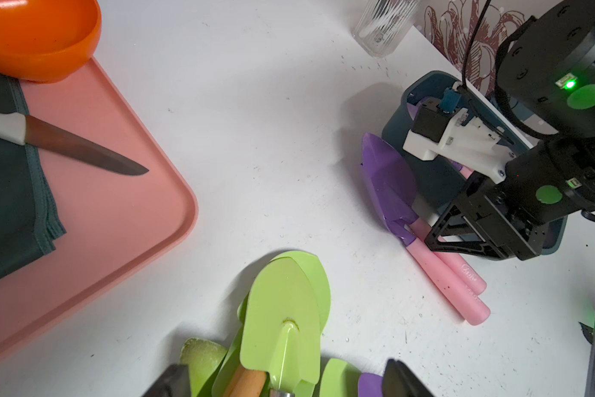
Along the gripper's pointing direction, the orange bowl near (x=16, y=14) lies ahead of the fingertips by nine inches.
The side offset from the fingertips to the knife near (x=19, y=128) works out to nine inches to the left.
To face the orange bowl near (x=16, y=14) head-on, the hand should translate nine inches to the left and five inches up.
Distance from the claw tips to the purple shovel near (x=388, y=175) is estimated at eleven inches.
